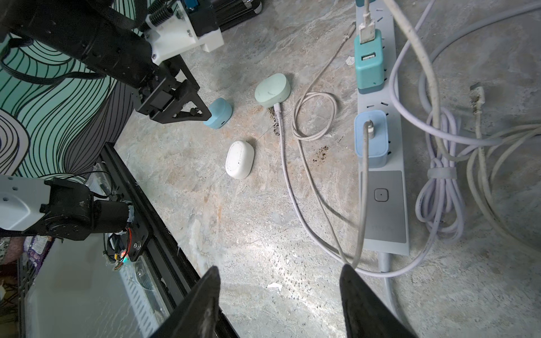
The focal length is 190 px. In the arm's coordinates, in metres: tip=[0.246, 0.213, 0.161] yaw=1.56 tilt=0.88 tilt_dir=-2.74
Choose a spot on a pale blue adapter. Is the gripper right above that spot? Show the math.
Pale blue adapter: at (371, 137)
Where the gripper would land: (331, 252)
Offset right in the image ≈ 0.054 m
Offset up in the image ≈ 0.096 m
Image right, in the arm's axes = (cos(yaw), sin(yaw)) = (cos(1.56), sin(1.56)) = (0.011, 1.000)
Image up, in the arm's axes = (-sin(yaw), cos(yaw)) = (-1.000, 0.011)
Move = offset right × image right + offset up × image up = 0.054 × (0.011, 1.000) + 0.096 × (-1.000, 0.011) = (-0.095, 0.055) m
New position = tip + move = (0.246, 0.213) + (-0.095, 0.055) = (0.151, 0.268) m
Distance to move = √((-0.095)² + 0.055²) = 0.110 m
Lined up (within 0.02 m)? 0.110 ≥ 0.02, so no
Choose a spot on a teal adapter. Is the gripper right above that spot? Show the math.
Teal adapter: at (368, 64)
Where the gripper would land: (331, 252)
Offset right in the image ≈ 0.061 m
Offset up in the image ≈ 0.168 m
Image right, in the arm's axes = (cos(yaw), sin(yaw)) = (cos(1.56), sin(1.56)) = (0.011, 1.000)
Image up, in the arm's axes = (-sin(yaw), cos(yaw)) = (-1.000, 0.011)
Move = offset right × image right + offset up × image up = 0.061 × (0.011, 1.000) + 0.168 × (-1.000, 0.011) = (-0.167, 0.063) m
New position = tip + move = (0.246, 0.213) + (-0.167, 0.063) = (0.079, 0.276) m
Distance to move = √((-0.167)² + 0.063²) = 0.178 m
Lined up (within 0.02 m)? 0.178 ≥ 0.02, so no
